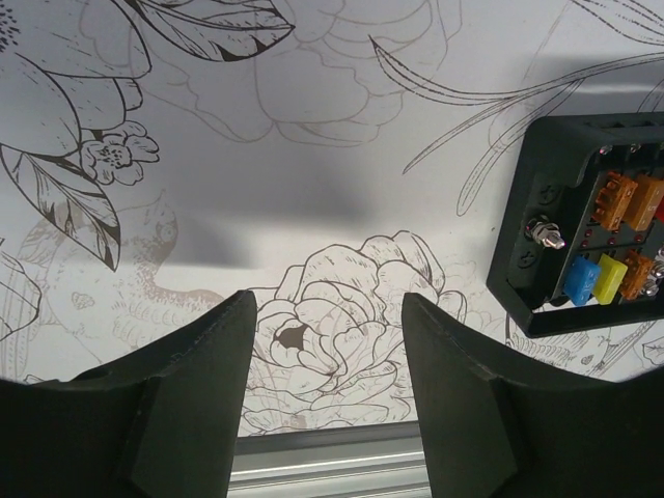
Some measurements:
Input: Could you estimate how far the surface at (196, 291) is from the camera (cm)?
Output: 16.5 centimetres.
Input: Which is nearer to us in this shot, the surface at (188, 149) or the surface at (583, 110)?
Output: The surface at (188, 149), by the look of it.
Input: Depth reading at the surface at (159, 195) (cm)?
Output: Around 14.1 centimetres.
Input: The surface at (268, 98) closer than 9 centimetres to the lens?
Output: nope
